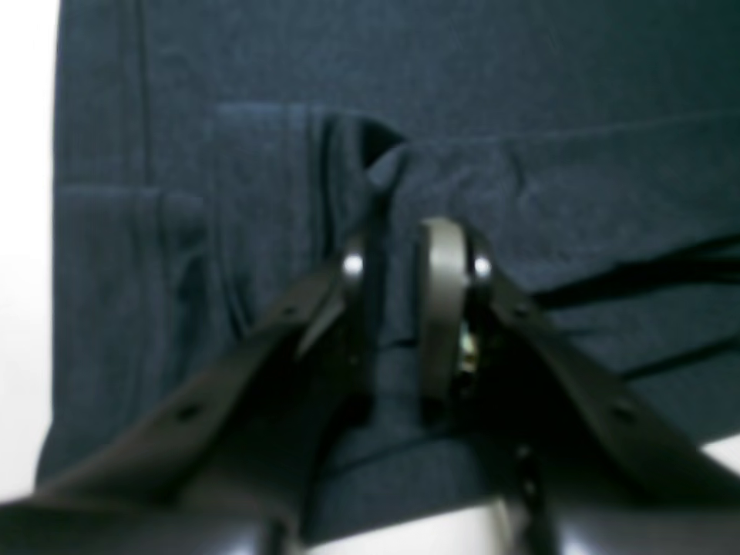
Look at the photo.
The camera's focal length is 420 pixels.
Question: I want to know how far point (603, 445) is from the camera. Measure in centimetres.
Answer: approximately 5.3 centimetres

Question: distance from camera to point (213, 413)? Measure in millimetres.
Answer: approximately 63 millimetres

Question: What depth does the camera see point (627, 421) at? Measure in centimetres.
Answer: approximately 5.7 centimetres

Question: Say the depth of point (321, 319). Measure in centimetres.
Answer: approximately 8.9 centimetres

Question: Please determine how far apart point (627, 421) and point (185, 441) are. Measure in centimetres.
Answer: approximately 6.2 centimetres

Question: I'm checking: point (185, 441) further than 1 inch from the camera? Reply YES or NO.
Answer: YES

